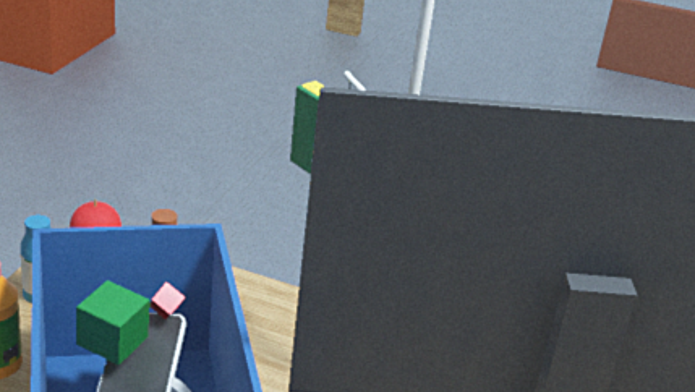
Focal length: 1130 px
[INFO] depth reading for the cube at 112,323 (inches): 42.6
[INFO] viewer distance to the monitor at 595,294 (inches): 38.4
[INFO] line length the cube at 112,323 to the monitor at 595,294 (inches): 17.7
